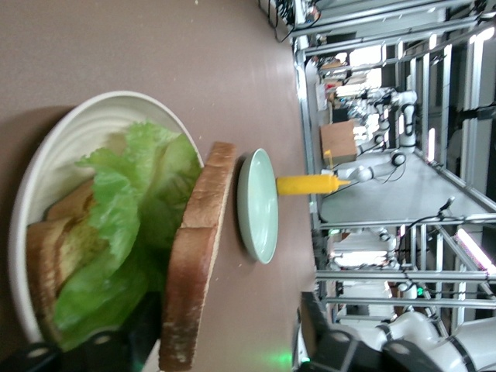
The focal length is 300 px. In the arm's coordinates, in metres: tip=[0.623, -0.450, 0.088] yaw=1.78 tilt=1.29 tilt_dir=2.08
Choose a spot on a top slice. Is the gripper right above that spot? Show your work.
Top slice: at (198, 264)
Going straight down, the gripper lands at: (90, 296)
Gap right in the picture ≈ -0.045 m, ignoring height (the point only appears right of the landing spot because of the viewpoint)
Gap up in the picture ≈ 0.023 m
Picture right, in the arm's axes = (cos(yaw), sin(yaw)) = (cos(1.78), sin(1.78)) = (-0.208, 0.978)
Picture up, in the arm's axes = (-sin(yaw), cos(yaw)) = (-0.978, -0.208)
Move = gap right × picture right + gap up × picture up = -0.045 × (-0.208, 0.978) + 0.023 × (-0.978, -0.208) = (-0.013, -0.049) m
New position = tip + move = (0.623, -0.450) + (-0.013, -0.049) = (0.610, -0.499) m
Length of the move = √((-0.013)² + (-0.049)²) = 0.051 m
Lined up (within 0.02 m)? 0.051 ≥ 0.02, so no
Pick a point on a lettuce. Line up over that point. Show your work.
Lettuce: at (132, 233)
Going straight down, the gripper lands at: (90, 296)
Gap right in the picture ≈ -0.025 m, ignoring height (the point only appears right of the landing spot because of the viewpoint)
Gap up in the picture ≈ 0.038 m
Picture right, in the arm's axes = (cos(yaw), sin(yaw)) = (cos(1.78), sin(1.78)) = (-0.208, 0.978)
Picture up, in the arm's axes = (-sin(yaw), cos(yaw)) = (-0.978, -0.208)
Move = gap right × picture right + gap up × picture up = -0.025 × (-0.208, 0.978) + 0.038 × (-0.978, -0.208) = (-0.032, -0.032) m
New position = tip + move = (0.623, -0.450) + (-0.032, -0.032) = (0.591, -0.482) m
Length of the move = √((-0.032)² + (-0.032)²) = 0.045 m
Lined up before moving (within 0.02 m)? 0.045 ≥ 0.02, so no
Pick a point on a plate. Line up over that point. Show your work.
Plate: at (46, 178)
Going straight down, the gripper lands at: (90, 296)
Gap right in the picture ≈ -0.050 m
Gap up in the picture ≈ 0.067 m
Picture right, in the arm's axes = (cos(yaw), sin(yaw)) = (cos(1.78), sin(1.78)) = (-0.208, 0.978)
Picture up, in the arm's axes = (-sin(yaw), cos(yaw)) = (-0.978, -0.208)
Move = gap right × picture right + gap up × picture up = -0.050 × (-0.208, 0.978) + 0.067 × (-0.978, -0.208) = (-0.055, -0.063) m
New position = tip + move = (0.623, -0.450) + (-0.055, -0.063) = (0.568, -0.513) m
Length of the move = √((-0.055)² + (-0.063)²) = 0.084 m
Lined up before moving (within 0.02 m)? 0.084 ≥ 0.02, so no
